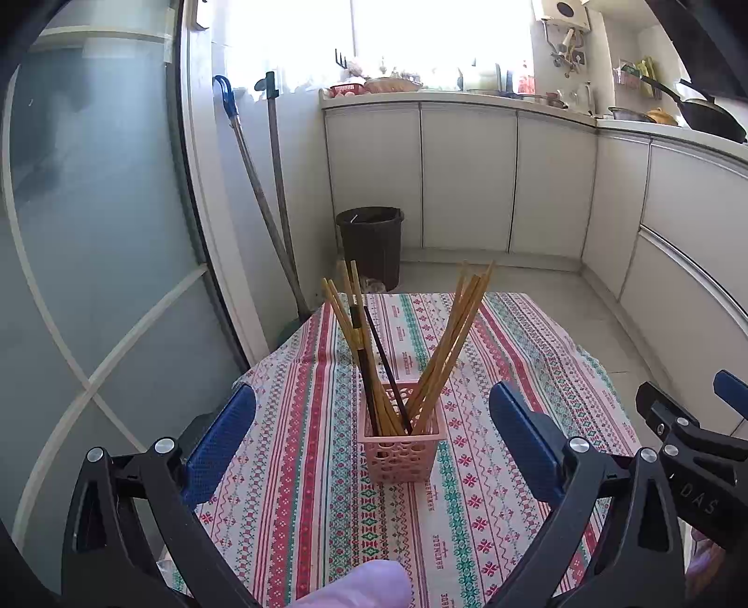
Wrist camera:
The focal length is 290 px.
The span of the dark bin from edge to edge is 22.4 cm.
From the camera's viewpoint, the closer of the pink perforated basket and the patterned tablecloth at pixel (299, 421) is the pink perforated basket.
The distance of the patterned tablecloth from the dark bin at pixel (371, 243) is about 74.7 cm.
